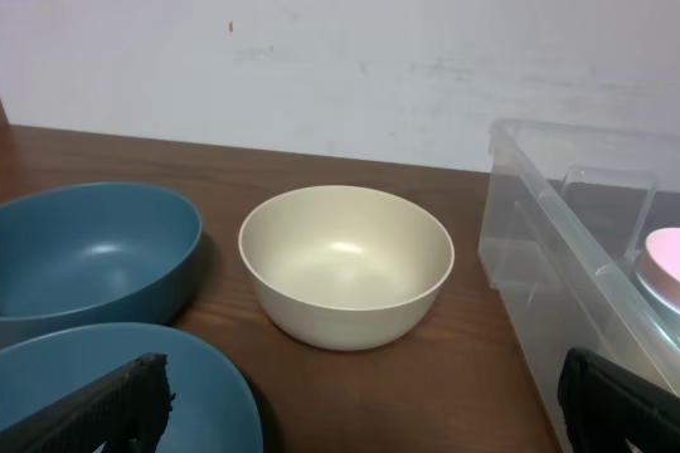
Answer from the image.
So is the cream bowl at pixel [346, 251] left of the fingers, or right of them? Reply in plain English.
In the photo, the cream bowl at pixel [346, 251] is found to the left of the gripper.

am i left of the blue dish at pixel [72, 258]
no

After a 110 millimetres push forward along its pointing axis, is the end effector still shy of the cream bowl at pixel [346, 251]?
yes

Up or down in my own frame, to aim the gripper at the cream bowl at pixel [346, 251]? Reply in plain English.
To aim directly at the cream bowl at pixel [346, 251], the end effector must shift, in its own frame, down.

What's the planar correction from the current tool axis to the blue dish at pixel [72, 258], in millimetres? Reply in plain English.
In the gripper's frame, pointing the fingers straight at the blue dish at pixel [72, 258] calls for a shift of 251 millimetres left and 110 millimetres down.

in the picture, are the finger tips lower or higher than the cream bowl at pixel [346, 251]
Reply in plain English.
In the picture, the finger tips appear lower than the cream bowl at pixel [346, 251].

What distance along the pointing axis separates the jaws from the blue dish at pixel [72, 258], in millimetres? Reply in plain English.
Only counting the approach direction, the blue dish at pixel [72, 258] is forward of the fingertip plane by 237 millimetres.

